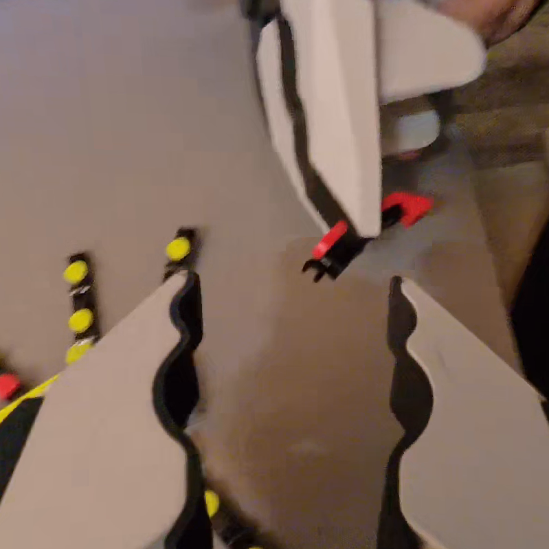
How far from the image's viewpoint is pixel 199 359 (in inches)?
8.40

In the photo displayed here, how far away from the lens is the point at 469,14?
0.203 metres

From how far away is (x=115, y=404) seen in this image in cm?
9.1

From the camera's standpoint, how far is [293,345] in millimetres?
212

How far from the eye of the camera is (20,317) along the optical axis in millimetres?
235

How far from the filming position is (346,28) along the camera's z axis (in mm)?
156

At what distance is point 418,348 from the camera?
0.337 ft

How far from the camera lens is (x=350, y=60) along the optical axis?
6.12 inches
